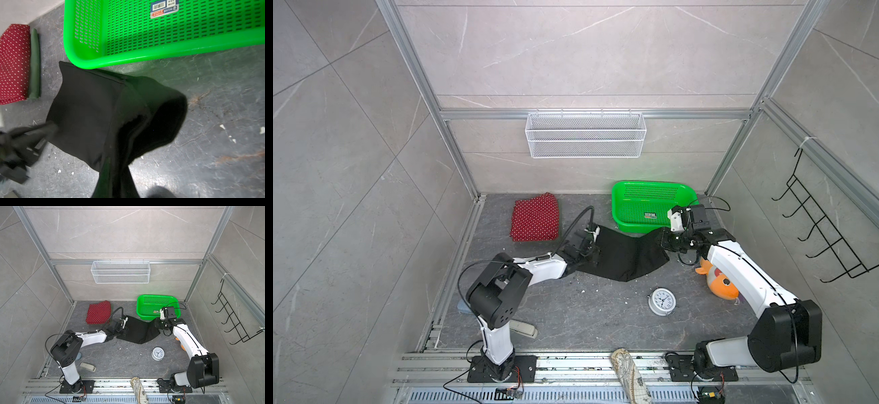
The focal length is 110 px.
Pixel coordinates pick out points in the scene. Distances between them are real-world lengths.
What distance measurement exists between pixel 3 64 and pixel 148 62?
461 millimetres

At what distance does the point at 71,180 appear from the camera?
285mm

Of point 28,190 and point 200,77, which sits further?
point 28,190

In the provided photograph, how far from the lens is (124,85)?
25.5 cm

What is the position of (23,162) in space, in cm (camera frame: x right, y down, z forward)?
(-19.7, 10.7, 17.4)

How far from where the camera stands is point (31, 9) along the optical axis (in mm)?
359

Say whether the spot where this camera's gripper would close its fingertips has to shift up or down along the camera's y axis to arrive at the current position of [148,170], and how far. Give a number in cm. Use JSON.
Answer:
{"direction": "down", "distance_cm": 8.8}

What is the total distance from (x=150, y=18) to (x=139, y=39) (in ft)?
0.150

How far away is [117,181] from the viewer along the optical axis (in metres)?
0.067

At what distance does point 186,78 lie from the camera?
0.232 metres

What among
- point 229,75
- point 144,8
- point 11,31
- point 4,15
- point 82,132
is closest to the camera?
point 229,75

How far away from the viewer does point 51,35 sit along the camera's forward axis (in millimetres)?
347

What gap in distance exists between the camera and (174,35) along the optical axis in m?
0.232

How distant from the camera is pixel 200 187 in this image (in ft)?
0.705

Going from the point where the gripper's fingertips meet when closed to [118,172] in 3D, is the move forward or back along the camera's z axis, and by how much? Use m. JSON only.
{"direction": "back", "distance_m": 0.023}

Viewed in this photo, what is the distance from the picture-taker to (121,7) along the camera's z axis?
268mm

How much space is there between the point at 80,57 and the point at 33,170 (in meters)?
0.400

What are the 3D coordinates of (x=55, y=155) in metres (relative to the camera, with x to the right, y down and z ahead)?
(-0.233, 0.160, 0.306)

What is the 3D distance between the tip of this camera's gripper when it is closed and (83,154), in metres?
0.232

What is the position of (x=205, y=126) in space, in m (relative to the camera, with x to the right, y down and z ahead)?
(0.127, 0.046, 0.220)

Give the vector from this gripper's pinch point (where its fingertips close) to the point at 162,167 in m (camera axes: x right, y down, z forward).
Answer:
(0.071, 0.077, 0.138)

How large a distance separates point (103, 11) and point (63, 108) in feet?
0.902

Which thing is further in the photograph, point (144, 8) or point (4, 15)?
point (4, 15)

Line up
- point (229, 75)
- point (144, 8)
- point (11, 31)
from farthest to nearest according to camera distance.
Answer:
point (11, 31)
point (144, 8)
point (229, 75)

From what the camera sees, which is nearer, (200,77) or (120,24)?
(200,77)

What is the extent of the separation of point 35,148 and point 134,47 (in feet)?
0.940

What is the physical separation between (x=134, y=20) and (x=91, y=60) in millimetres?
148
